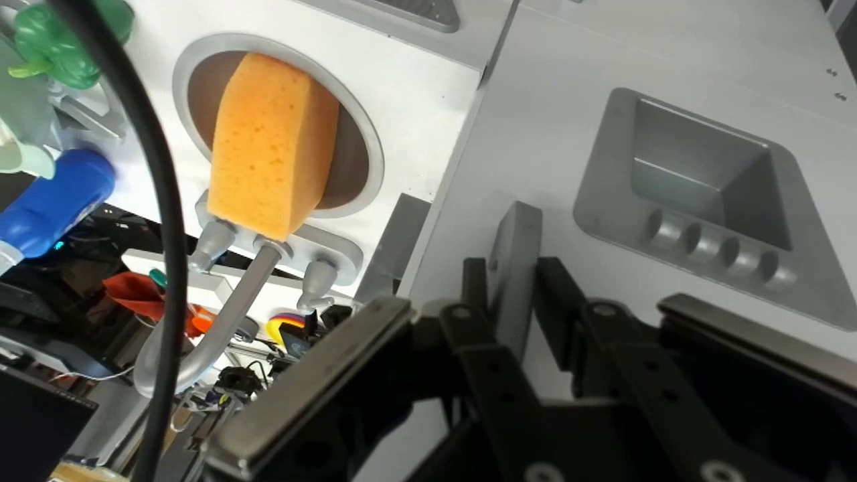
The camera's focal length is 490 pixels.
### What's the grasp width for the block at pixel (262, 147)?
83 mm.

### Now find how far the block at pixel (262, 147) is from the sink at pixel (377, 168).
82 mm.

### The block at pixel (262, 147) — depth?
305 mm.

